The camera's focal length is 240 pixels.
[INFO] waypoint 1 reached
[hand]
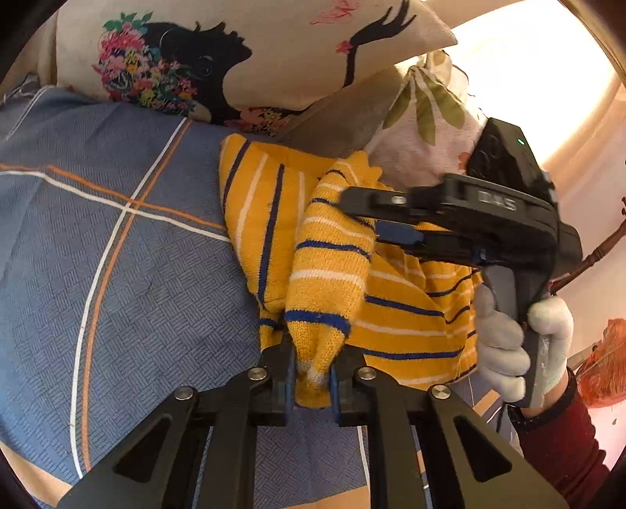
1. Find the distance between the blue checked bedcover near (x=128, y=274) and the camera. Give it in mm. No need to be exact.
120
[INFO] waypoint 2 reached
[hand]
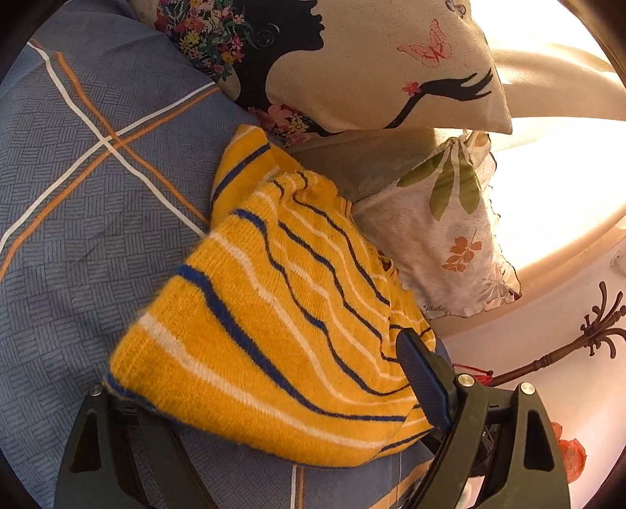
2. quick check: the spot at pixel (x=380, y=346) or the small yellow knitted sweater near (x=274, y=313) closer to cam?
small yellow knitted sweater near (x=274, y=313)
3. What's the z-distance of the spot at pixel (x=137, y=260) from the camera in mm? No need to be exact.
91
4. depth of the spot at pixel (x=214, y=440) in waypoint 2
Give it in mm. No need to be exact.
87
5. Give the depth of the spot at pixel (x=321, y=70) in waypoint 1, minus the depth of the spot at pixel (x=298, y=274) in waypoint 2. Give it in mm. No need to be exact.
30
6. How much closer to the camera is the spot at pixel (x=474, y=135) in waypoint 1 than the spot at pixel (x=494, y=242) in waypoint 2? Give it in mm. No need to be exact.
126
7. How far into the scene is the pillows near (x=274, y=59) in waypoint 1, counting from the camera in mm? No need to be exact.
149
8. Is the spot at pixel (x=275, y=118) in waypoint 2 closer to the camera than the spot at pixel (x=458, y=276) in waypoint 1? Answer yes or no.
Yes.
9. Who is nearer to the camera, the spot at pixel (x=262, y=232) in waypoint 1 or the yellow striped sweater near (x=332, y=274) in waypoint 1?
yellow striped sweater near (x=332, y=274) in waypoint 1
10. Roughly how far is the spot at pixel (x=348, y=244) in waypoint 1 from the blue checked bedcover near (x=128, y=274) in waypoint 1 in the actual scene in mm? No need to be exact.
136
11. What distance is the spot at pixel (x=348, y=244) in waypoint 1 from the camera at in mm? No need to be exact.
135
